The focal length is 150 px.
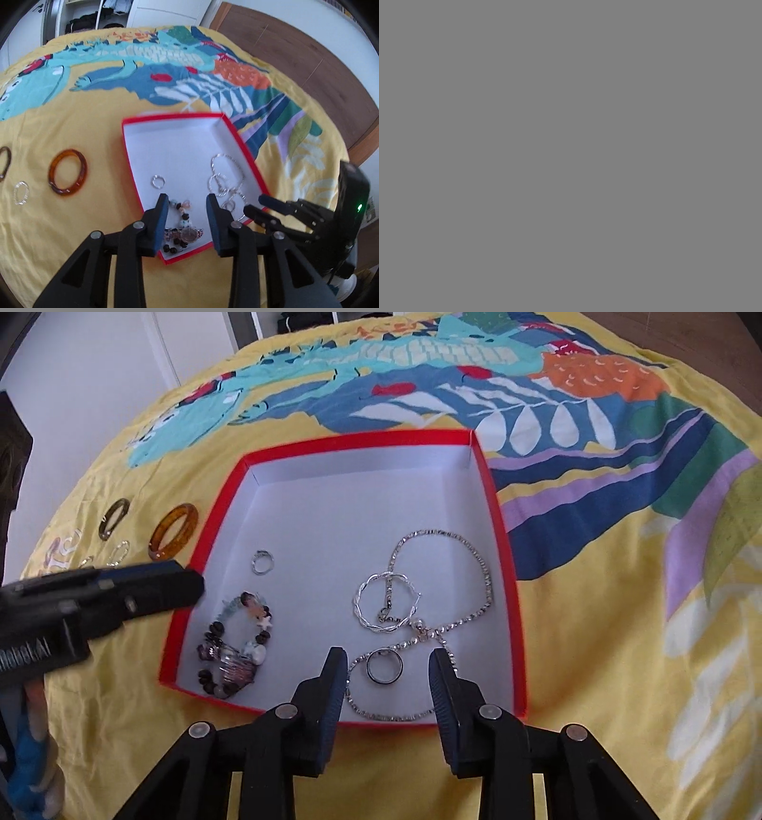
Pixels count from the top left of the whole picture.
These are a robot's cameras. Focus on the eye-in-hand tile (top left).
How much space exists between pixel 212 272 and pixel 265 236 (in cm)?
14.2

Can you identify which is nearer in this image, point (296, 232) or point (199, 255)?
point (296, 232)

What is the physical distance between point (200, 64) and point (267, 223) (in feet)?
1.896

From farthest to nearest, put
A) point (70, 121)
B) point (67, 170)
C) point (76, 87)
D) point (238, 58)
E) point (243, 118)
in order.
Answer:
1. point (238, 58)
2. point (243, 118)
3. point (76, 87)
4. point (70, 121)
5. point (67, 170)

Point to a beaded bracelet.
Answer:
(182, 208)

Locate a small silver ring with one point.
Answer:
[157,181]

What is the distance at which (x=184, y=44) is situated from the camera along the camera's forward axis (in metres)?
0.611

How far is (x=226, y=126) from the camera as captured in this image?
0.932 ft

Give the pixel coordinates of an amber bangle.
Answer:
(83,165)

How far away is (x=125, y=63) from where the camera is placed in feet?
1.123

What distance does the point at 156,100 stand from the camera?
28.2cm

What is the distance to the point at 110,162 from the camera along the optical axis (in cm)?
19.3

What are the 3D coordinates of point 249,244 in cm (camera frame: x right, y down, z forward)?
(3.2, 4.3, 6.0)

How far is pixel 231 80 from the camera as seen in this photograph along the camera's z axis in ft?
1.508

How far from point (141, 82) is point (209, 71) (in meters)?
0.292

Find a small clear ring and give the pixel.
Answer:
[15,194]

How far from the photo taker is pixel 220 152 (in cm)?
27.6

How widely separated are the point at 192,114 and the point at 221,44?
0.677 m

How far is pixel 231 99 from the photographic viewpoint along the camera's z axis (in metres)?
0.398

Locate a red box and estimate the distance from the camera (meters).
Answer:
(170, 116), 0.237 meters

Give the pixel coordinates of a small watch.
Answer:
(189, 233)

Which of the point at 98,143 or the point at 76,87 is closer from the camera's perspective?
the point at 98,143

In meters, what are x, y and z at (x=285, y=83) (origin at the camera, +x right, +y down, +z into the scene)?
(0.410, -0.319, 0.443)
